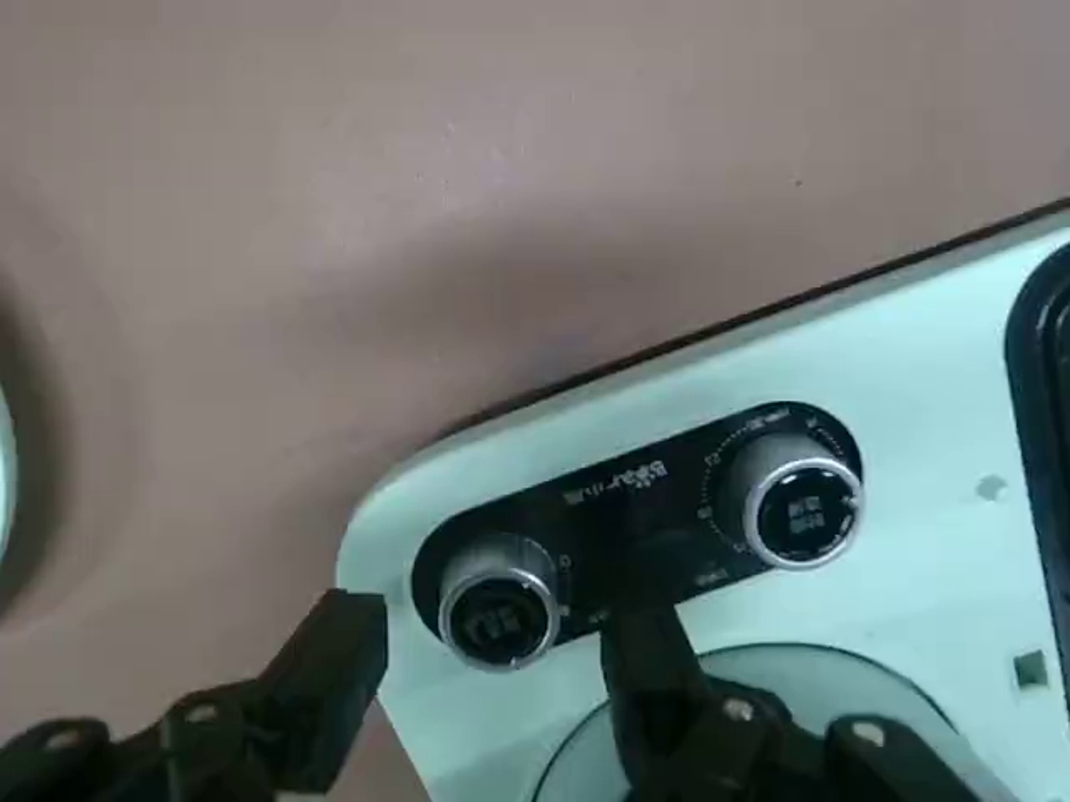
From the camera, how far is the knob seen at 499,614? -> 172 millimeters
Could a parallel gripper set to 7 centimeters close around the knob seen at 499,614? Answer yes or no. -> yes
